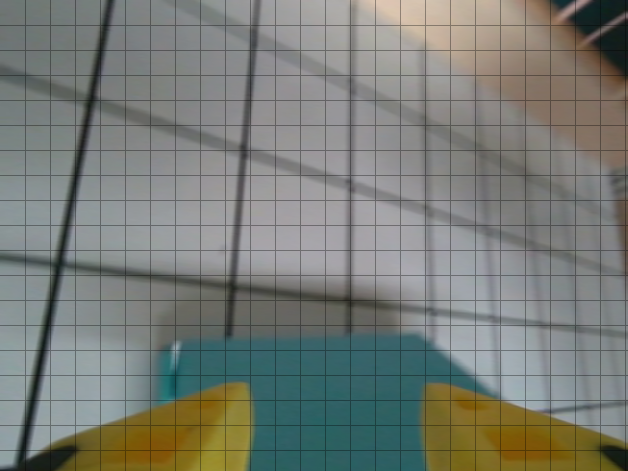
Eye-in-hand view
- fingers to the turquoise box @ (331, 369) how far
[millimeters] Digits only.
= 168
